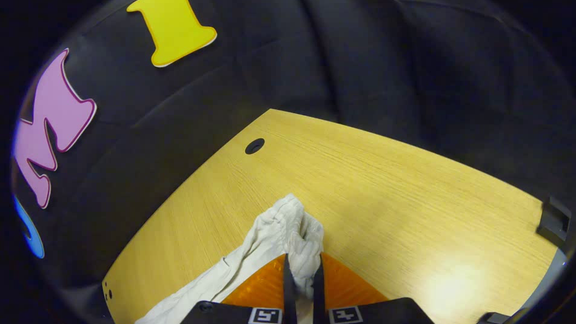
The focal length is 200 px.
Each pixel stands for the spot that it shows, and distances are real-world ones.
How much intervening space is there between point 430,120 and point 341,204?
375mm

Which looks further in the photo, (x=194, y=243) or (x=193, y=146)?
(x=193, y=146)

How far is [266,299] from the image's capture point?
0.07 m

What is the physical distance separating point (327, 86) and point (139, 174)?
25.23 inches

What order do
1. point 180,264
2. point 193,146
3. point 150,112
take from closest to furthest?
point 180,264 → point 150,112 → point 193,146

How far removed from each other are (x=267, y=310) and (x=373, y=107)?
0.56m

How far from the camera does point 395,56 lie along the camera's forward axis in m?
0.35

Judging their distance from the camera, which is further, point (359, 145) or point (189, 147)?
point (189, 147)

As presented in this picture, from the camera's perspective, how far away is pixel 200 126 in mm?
512

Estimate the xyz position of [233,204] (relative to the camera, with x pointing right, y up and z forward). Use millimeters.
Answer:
(-103, -89, 349)

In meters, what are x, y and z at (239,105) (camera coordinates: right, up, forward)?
(-0.151, 0.198, 0.564)

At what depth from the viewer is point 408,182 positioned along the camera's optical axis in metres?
0.21

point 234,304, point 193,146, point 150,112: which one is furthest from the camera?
point 193,146

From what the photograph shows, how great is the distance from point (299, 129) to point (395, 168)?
24.9 cm

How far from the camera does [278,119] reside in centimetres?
53.3

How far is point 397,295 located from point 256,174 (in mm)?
334

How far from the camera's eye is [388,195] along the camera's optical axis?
217 mm

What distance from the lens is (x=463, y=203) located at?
0.15 meters

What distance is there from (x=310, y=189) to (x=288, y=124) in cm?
25.1

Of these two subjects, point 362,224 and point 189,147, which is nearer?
point 362,224

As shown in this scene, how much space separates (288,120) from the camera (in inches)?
19.57

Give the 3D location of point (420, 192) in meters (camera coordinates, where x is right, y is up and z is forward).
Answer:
(0.162, -0.040, 0.196)

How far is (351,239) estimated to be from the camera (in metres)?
0.20
